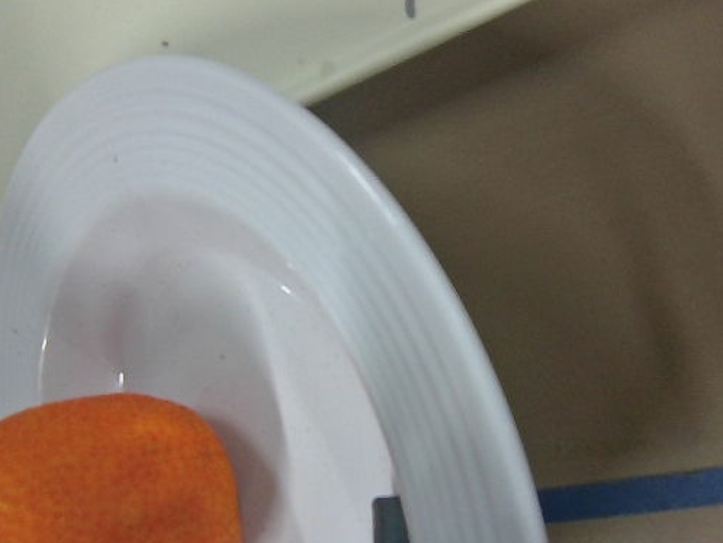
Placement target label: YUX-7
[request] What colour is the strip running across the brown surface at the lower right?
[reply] Dark blue
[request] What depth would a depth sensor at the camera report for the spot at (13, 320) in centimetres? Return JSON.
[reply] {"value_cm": 20.2}
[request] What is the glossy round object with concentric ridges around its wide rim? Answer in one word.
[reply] Plate
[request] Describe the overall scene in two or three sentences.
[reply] A close-up, slightly blurry view shows a white dish with a ridged rim holding a bright orange, fabric-like object. The dish sits over a brown surface with a blue strip at the lower right. A cream-coloured surface or panel with a few dark marks fills the upper left.
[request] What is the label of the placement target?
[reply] YUX-7
